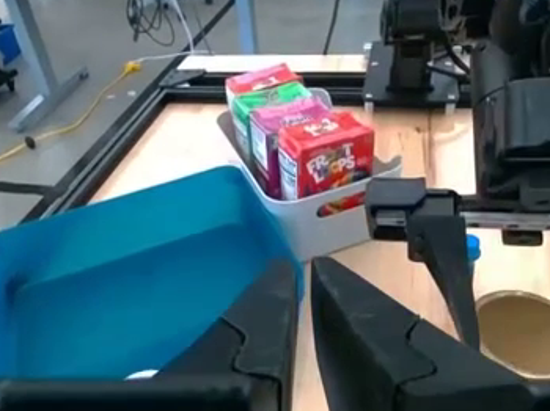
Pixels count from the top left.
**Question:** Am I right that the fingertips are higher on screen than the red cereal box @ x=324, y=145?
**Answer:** no

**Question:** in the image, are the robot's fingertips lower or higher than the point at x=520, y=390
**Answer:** higher

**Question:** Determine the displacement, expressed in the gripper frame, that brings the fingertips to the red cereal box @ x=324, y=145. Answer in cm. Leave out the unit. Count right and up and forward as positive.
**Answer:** +4.4, -5.0, +31.5

